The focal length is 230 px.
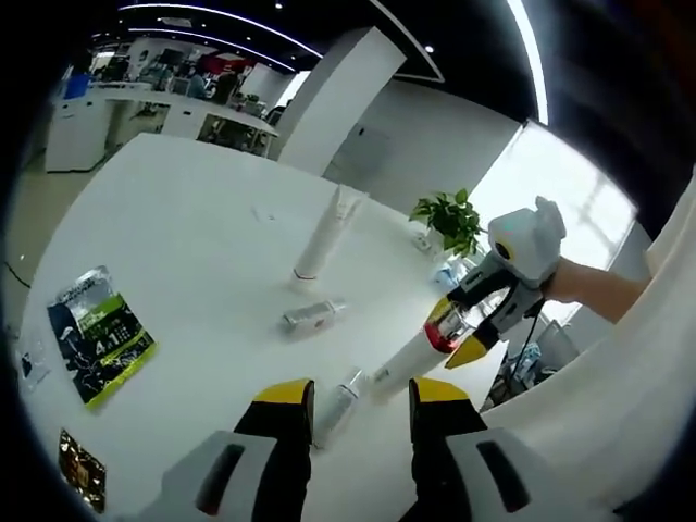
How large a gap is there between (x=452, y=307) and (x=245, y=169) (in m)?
0.76

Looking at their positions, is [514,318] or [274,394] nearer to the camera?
[274,394]

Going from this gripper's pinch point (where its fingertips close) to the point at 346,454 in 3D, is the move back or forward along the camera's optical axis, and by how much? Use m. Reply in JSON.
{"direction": "forward", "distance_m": 0.072}

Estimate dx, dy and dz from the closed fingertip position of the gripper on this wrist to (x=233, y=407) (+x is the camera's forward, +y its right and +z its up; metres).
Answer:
(0.050, -0.121, -0.079)

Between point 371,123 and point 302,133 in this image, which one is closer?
point 302,133

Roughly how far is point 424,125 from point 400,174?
0.82m

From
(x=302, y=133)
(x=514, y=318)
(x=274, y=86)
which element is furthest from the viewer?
(x=274, y=86)

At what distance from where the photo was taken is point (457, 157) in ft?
7.61

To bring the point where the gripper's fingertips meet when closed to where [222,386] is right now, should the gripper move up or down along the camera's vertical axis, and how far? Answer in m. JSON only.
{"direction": "down", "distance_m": 0.062}

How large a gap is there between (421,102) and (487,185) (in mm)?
1629

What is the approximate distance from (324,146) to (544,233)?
294.0cm

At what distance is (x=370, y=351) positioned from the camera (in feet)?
1.16

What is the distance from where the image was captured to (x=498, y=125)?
194.8 cm

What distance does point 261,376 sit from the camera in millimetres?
221

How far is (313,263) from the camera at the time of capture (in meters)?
0.34

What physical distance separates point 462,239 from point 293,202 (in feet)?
2.57

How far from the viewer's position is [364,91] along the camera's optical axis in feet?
7.08

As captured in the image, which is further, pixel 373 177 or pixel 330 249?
pixel 373 177

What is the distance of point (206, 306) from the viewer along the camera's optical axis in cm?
24.1

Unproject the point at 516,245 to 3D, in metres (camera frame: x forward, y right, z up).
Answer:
(0.181, 0.150, 0.029)

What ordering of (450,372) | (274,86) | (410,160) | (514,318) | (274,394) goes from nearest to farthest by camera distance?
(274,394) < (514,318) < (450,372) < (410,160) < (274,86)

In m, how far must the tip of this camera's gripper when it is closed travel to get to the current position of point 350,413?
0.17

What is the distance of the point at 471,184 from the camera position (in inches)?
88.46

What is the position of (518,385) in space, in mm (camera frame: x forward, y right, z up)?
(1147, 1082, -741)

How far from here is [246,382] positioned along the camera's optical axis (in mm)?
205

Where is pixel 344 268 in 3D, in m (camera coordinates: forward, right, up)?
(0.518, -0.032, 0.018)

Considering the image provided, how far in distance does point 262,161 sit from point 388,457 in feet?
3.38
